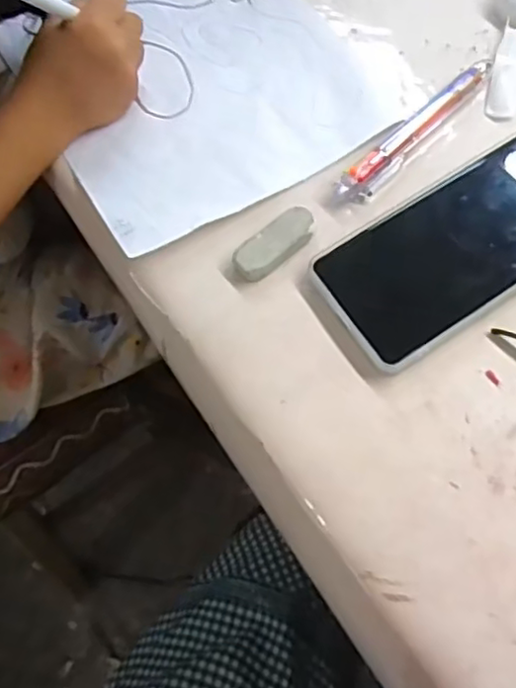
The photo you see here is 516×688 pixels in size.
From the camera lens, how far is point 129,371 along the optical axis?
0.566m

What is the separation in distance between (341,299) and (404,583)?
138mm

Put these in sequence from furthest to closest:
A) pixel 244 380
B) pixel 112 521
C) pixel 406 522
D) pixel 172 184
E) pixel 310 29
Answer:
1. pixel 112 521
2. pixel 310 29
3. pixel 172 184
4. pixel 244 380
5. pixel 406 522

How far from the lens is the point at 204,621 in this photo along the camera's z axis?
0.453 metres

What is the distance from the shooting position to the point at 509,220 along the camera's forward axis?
33.8 centimetres

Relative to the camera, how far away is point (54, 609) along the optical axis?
95.4cm

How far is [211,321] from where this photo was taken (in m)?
0.348

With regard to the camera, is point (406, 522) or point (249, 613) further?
point (249, 613)

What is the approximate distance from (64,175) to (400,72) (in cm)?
21.8

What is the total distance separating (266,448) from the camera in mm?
320

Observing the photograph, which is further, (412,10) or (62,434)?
(62,434)

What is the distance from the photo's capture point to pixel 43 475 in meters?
0.582

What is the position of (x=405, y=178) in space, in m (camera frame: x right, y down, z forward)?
(0.085, -0.096, 0.361)

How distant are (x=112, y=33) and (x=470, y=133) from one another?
0.705 ft

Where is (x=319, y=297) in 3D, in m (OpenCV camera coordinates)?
(0.033, -0.025, 0.341)

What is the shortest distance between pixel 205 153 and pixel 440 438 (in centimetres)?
21.2

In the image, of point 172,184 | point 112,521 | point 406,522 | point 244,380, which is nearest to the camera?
point 406,522

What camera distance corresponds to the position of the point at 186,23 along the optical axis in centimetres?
42.6

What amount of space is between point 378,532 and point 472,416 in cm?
7.2

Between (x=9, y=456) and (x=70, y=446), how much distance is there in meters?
0.052

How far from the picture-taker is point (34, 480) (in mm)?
579

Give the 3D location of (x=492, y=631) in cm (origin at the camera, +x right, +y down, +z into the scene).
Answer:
(10.1, 12.2, 28.0)

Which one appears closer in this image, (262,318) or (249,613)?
(262,318)
